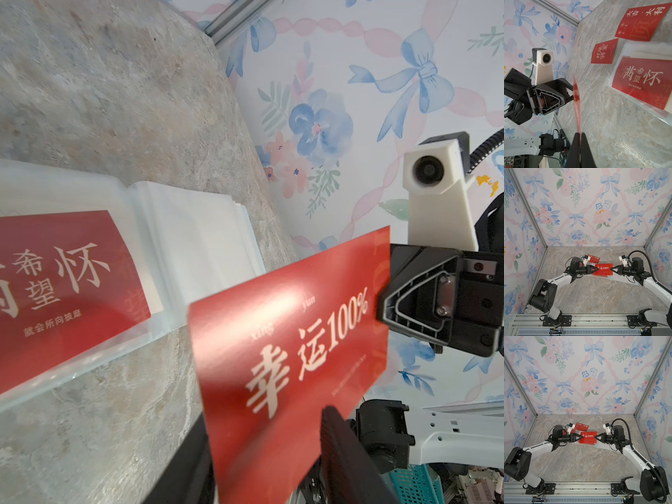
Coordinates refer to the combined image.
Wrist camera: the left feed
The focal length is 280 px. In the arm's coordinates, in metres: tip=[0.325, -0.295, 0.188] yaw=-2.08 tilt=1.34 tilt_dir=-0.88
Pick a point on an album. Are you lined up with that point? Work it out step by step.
Album: at (180, 227)
Spot straight below the gripper: (272, 416)
Offset right in the picture ≈ 0.049 m, after correcting for the viewing angle (in raw pixels, the point is left of the landing spot)
Offset up in the picture ≈ 0.200 m
Picture right, in the arm's axes = (cos(yaw), sin(yaw)) = (cos(-2.08), sin(-2.08)) = (-0.487, -0.873)
Picture up, in the arm's axes = (-sin(yaw), cos(yaw)) = (0.873, -0.487)
Move = offset right · picture right + offset up · picture up = 0.049 · (-0.487, -0.873) + 0.200 · (0.873, -0.487) = (0.151, -0.140) m
Goal = tip + move = (0.325, -0.295) + (0.151, -0.140) = (0.476, -0.435) m
Length of the move = √(0.151² + (-0.140)²) = 0.206 m
Lined up (within 0.02 m)? 0.206 ≥ 0.02, so no
